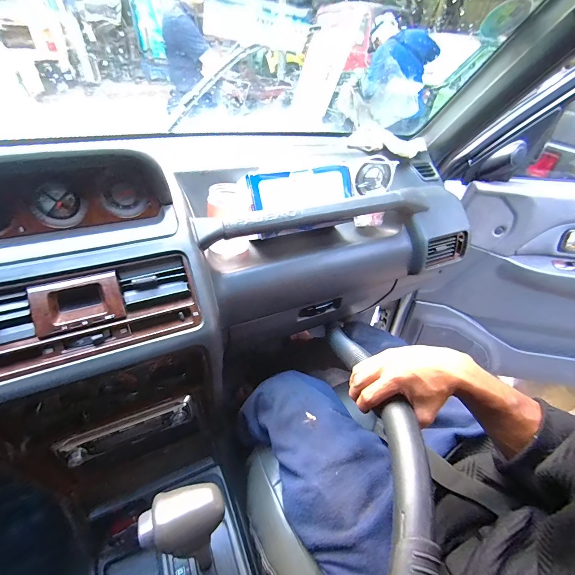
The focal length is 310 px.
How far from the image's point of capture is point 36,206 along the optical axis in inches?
14.91

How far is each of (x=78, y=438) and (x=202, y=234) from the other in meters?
0.323

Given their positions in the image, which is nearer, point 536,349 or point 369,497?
point 369,497

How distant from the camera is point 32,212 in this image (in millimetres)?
378

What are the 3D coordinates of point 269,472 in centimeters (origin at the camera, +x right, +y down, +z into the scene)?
(-2.9, 30.5, 50.5)

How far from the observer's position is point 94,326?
0.356 m

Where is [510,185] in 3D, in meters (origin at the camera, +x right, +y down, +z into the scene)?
(0.545, -0.251, 0.746)

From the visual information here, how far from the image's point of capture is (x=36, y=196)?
377mm

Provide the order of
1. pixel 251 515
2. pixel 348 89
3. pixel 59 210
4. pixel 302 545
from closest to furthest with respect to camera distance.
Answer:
pixel 59 210 → pixel 302 545 → pixel 251 515 → pixel 348 89

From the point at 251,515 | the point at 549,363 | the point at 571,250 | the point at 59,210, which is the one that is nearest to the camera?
the point at 59,210

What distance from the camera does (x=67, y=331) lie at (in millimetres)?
347

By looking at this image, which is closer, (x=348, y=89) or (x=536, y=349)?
(x=348, y=89)

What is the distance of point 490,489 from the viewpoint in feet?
1.280

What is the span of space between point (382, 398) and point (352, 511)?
20.2cm

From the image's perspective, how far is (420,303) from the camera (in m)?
0.979

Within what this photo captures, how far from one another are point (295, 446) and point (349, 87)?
0.705m

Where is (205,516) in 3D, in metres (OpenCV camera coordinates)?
(-0.093, 0.261, 0.348)

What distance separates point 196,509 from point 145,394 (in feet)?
0.548

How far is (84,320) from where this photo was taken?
0.351 m

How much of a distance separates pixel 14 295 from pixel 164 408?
0.242 meters

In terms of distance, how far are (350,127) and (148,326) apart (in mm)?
616

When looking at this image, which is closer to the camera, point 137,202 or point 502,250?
point 137,202

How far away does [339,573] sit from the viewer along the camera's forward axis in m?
0.400
